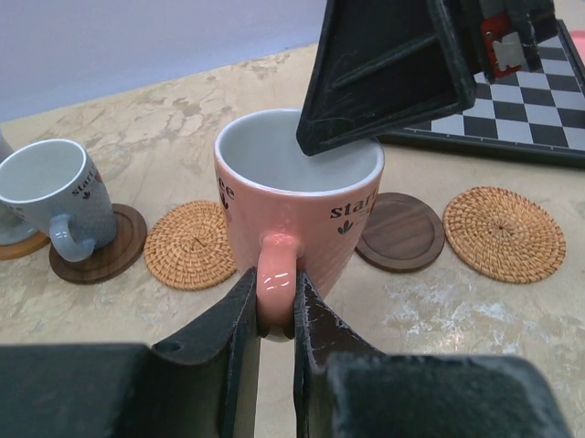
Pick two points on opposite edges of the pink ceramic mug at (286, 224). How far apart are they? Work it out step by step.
Actual size: about 5.8 cm
Endpoints: (220, 197), (353, 251)
Size in pixels = sqrt((353 - 220)^2 + (251 - 197)^2) = 144 px
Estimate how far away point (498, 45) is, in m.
0.112
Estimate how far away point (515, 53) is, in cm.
10.7
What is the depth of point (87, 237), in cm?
30.3
